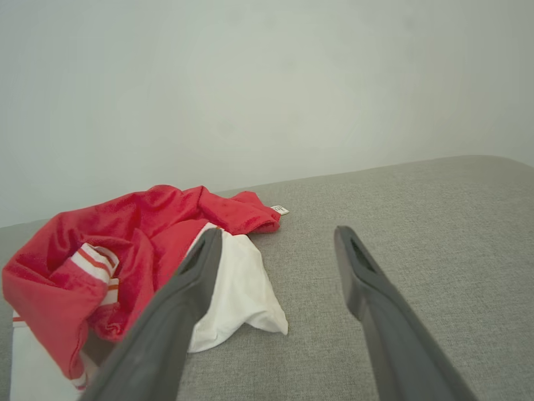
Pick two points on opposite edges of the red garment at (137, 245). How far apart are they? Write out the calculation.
True size ≈ 19.9 cm
Opposite edges: (32, 331), (206, 190)
Size in pixels = √((206 − 32)² + (331 − 190)²) = 224 px
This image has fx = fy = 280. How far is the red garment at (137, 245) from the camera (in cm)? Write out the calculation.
Depth = focal length × true size / size in pixels = 280 × 19.9 / 224 = 24.9 cm
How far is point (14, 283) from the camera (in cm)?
16.7
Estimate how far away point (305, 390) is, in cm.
17.8
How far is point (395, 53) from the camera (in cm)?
51.7
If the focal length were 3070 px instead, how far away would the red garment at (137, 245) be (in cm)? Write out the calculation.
Depth = focal length × true size / size in pixels = 3070 × 19.9 / 224 = 272.7 cm
